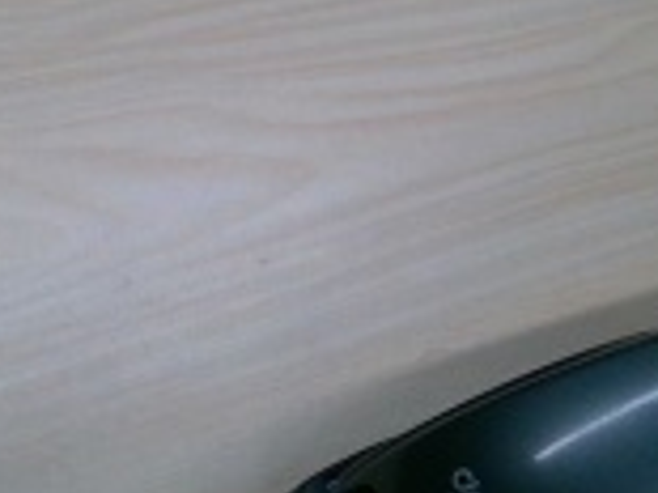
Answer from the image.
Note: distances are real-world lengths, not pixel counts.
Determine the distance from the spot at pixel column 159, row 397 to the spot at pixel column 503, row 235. That's roughly 11.1 cm.
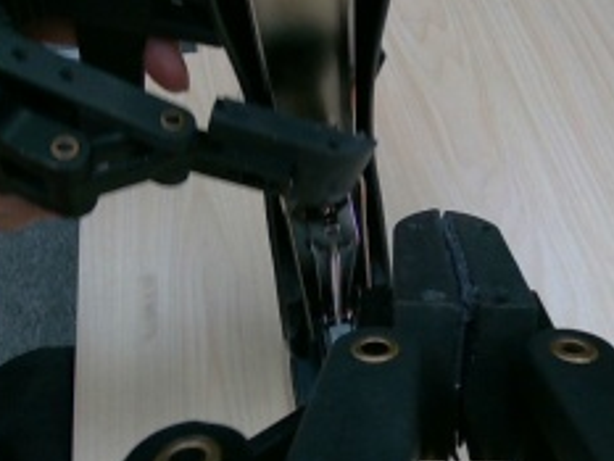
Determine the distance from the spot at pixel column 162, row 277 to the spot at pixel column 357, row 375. That's roughly 28.1 cm.
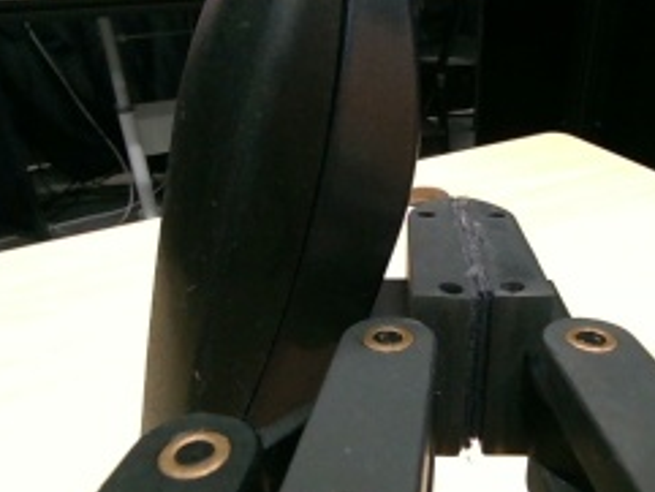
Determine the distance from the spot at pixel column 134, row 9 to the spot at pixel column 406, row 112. That's roughly 124.2 cm.
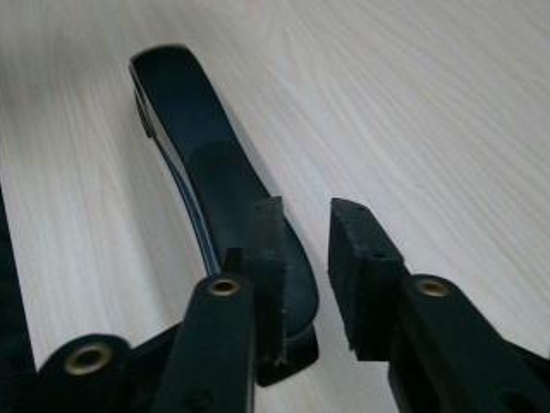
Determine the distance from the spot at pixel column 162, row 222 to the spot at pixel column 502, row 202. That's roughly 24.3 cm.
